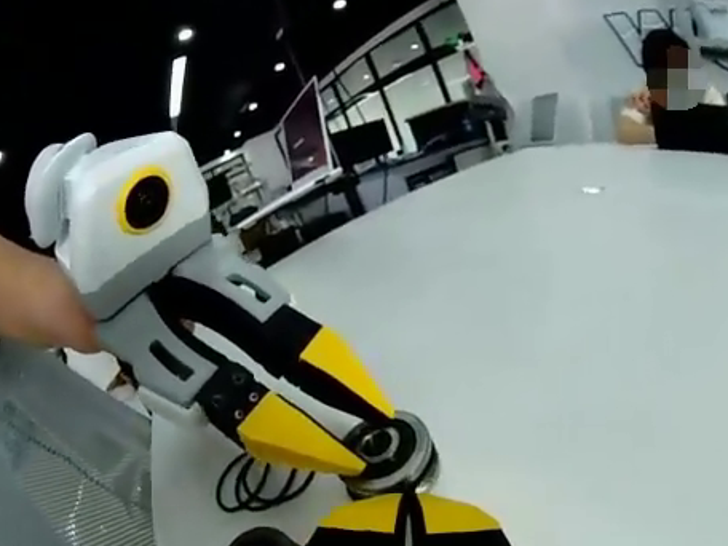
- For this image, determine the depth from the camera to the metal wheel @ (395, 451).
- 12.0 cm
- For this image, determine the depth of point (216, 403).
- 11.3 cm
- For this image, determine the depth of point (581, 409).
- 11.6 cm
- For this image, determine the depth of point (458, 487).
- 11.0 cm
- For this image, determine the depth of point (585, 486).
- 8.4 cm
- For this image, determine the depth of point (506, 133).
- 217.6 cm
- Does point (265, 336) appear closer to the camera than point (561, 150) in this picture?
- Yes
